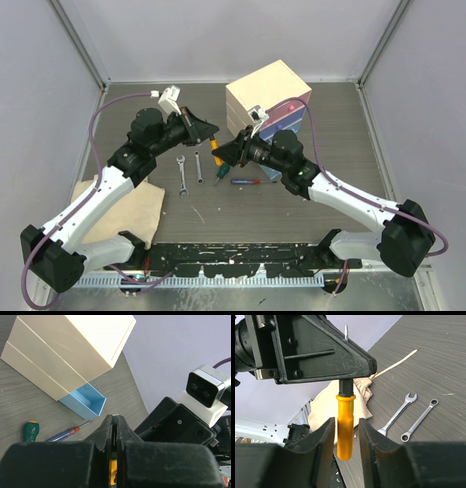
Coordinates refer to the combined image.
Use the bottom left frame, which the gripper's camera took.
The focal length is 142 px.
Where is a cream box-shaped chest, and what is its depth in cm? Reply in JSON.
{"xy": [72, 347], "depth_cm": 25.6}
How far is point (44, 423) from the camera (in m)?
0.379
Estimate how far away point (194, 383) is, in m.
0.180
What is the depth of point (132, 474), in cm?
3.3
